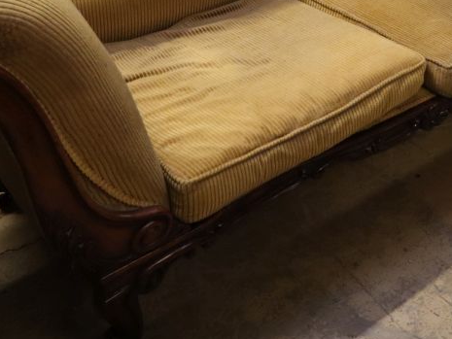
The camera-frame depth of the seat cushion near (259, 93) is 7 feet.
